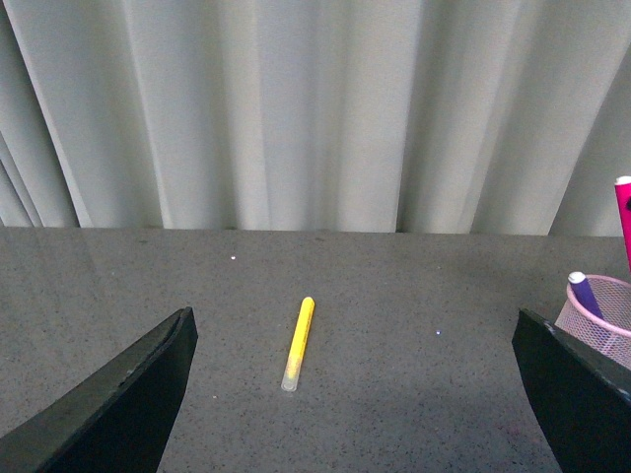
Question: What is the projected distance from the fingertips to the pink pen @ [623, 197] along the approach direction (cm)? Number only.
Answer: 21.2

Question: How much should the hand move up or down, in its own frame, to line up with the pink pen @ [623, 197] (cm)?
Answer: down by 5.7

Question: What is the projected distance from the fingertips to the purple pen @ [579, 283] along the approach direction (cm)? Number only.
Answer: 24.0

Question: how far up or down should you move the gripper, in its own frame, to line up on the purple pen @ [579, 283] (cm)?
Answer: down by 16.2

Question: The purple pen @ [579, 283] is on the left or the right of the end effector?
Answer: right

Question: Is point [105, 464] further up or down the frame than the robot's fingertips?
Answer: down

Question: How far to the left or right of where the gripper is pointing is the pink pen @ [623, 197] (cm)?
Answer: right by 24.0

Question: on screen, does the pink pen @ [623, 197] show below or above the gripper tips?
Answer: above

